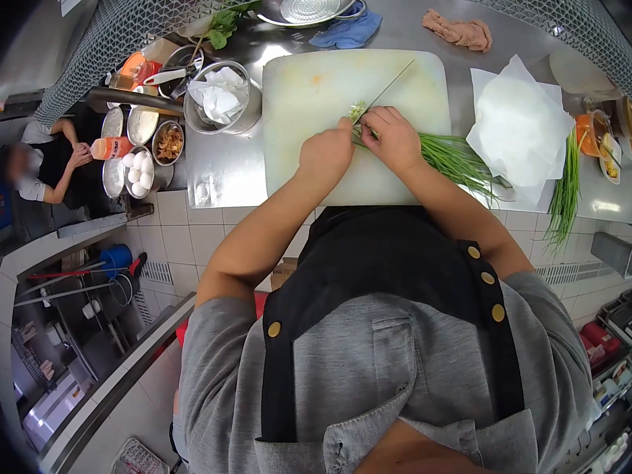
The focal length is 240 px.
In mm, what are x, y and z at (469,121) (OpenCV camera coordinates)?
(359, -276, 444)

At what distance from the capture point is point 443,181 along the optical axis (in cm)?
36.0

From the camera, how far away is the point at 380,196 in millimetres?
471

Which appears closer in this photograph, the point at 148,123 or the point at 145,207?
the point at 148,123

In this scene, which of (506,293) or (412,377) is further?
(506,293)

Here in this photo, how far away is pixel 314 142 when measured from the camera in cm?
38.6

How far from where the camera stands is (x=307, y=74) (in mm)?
423

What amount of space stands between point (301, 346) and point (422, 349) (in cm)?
9.6

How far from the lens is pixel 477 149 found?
37.2 centimetres

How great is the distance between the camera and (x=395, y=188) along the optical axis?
46.1cm

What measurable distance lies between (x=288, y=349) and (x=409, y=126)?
39.0cm

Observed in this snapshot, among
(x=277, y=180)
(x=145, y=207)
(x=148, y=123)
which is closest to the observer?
(x=277, y=180)

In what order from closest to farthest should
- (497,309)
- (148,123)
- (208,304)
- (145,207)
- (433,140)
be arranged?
(497,309) < (208,304) < (433,140) < (148,123) < (145,207)

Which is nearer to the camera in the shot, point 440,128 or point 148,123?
point 440,128

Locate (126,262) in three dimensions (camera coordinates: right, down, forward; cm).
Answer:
(-187.2, 24.8, 184.6)

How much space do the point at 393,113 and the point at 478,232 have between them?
243 millimetres

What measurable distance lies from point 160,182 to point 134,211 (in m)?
1.16

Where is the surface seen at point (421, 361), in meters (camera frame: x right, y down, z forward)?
(0.077, 0.093, 0.152)

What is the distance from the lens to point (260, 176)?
0.52 metres

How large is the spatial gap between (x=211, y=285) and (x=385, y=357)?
0.787ft

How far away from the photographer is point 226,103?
1.410 ft

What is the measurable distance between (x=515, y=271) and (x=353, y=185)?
0.34 m

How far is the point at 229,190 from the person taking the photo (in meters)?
0.55
